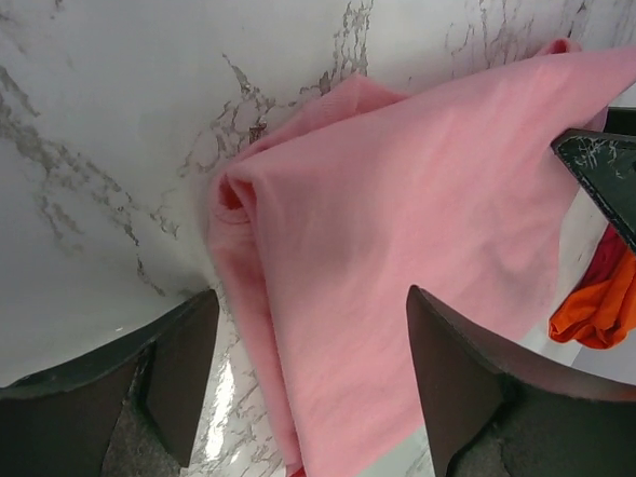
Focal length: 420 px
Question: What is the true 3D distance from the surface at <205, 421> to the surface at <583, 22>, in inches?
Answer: around 11.2 in

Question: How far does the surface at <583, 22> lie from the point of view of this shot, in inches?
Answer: around 9.2 in

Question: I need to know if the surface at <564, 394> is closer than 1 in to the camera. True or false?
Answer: false

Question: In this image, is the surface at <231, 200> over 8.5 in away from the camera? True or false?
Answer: false

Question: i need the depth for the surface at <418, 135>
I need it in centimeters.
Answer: around 14.7 cm

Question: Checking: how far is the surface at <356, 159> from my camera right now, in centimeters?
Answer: around 13.4 cm

